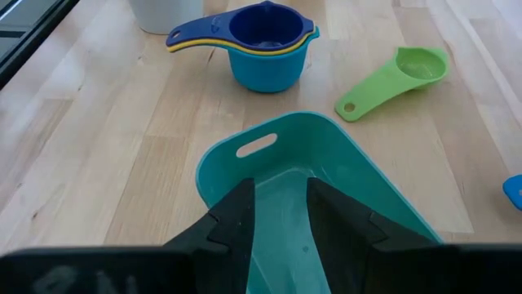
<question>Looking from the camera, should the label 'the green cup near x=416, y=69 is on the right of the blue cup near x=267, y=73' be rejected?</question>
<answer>No.</answer>
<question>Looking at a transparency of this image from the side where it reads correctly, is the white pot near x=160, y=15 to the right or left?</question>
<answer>Left.</answer>
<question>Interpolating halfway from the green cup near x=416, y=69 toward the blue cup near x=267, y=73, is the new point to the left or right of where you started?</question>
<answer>Left.</answer>
